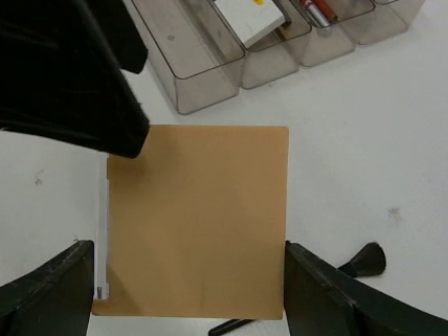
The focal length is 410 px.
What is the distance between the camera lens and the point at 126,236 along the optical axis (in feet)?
0.466

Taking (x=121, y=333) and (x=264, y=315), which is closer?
(x=264, y=315)

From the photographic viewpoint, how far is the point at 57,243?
1.220 ft

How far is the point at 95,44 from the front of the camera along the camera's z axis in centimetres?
9.9

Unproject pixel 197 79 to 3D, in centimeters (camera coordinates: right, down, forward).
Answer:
(-2.7, -8.6, 41.2)

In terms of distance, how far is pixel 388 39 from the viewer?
526 millimetres

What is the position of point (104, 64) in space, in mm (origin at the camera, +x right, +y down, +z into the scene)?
(-30, -26, 102)

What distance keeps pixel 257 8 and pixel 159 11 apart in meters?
0.126

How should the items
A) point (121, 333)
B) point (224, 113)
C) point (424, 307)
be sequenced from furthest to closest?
1. point (224, 113)
2. point (424, 307)
3. point (121, 333)

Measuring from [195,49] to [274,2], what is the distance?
0.102m

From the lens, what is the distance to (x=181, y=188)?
0.143m

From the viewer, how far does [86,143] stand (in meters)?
0.110

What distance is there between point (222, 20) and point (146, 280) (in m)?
0.360

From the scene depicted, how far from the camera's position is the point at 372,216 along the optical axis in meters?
0.408

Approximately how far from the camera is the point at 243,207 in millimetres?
142

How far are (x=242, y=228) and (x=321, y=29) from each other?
360mm

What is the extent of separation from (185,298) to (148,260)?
0.019 meters

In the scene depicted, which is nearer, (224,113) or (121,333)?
(121,333)

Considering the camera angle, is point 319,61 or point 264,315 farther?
point 319,61

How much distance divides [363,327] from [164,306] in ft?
0.268

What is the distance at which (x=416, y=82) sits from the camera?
49.4 cm

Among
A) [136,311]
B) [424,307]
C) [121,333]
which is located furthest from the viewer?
[424,307]

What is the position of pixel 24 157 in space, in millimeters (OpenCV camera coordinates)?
(-208, -11, 415)
